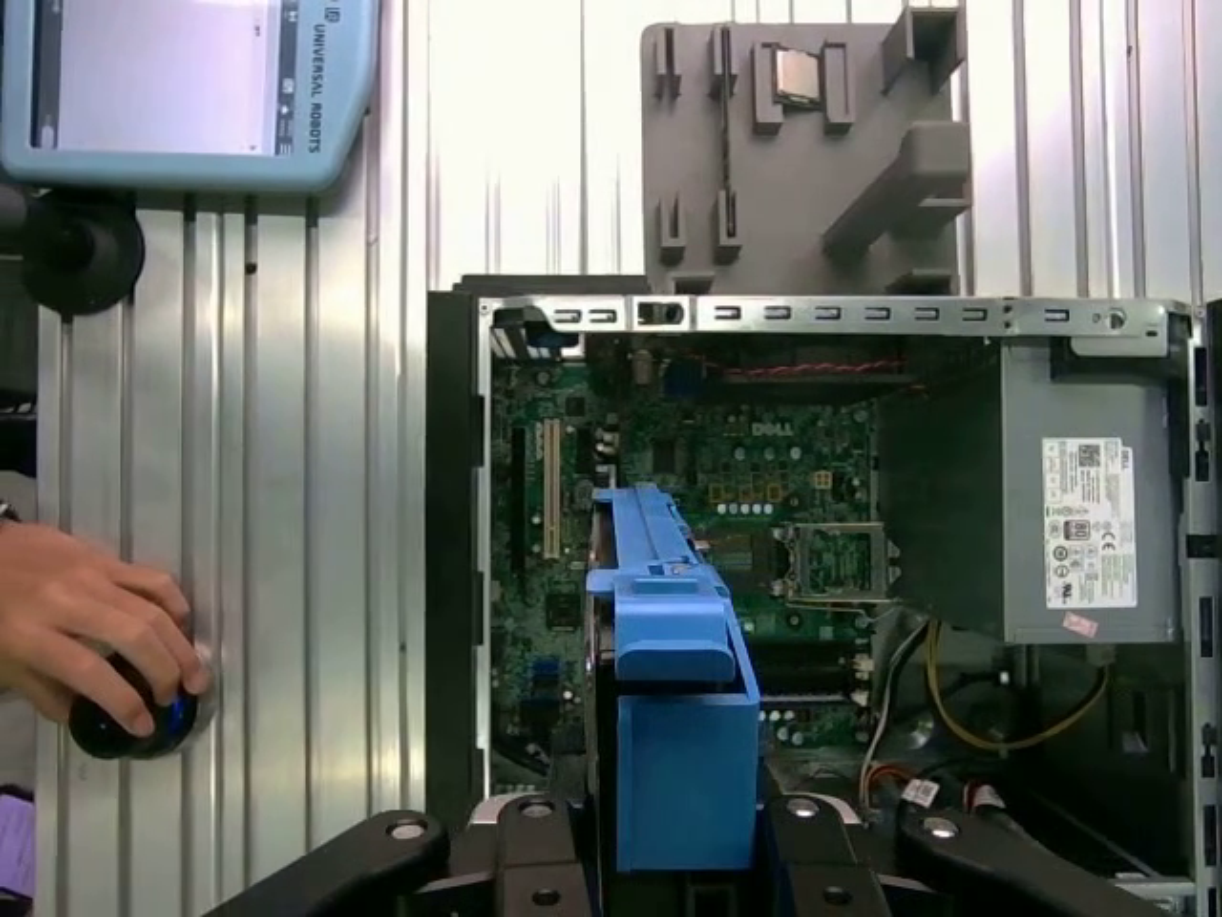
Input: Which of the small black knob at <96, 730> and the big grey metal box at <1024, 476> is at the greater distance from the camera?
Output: That would be the small black knob.
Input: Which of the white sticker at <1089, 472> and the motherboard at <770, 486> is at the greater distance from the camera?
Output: That would be the motherboard.
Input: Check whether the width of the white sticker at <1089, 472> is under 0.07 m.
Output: yes
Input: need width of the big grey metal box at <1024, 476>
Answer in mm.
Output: Maybe 156 mm.
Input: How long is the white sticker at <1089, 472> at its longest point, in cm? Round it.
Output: That's around 8 cm.
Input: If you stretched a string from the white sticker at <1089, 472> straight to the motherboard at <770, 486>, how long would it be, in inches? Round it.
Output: Straight line: 7 in.
